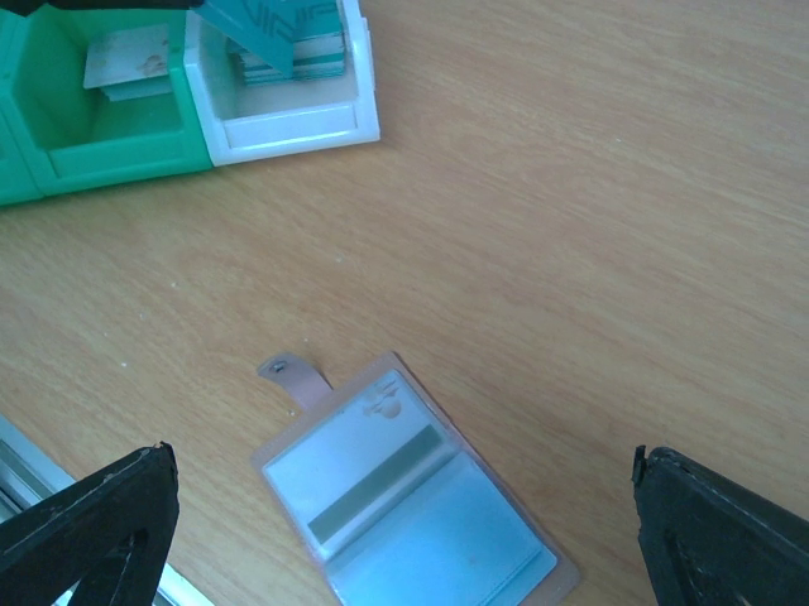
The card holder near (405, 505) within 140 millimeters of the fingers' ends? Answer in JSON. -> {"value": false}
